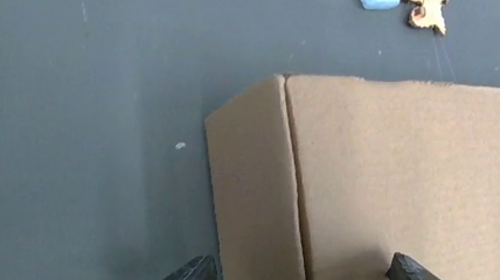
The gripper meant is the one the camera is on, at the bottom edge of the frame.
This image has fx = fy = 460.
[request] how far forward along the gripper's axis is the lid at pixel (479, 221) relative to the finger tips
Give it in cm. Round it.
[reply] 3 cm
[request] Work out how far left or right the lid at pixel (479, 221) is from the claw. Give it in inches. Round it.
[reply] right 3 in
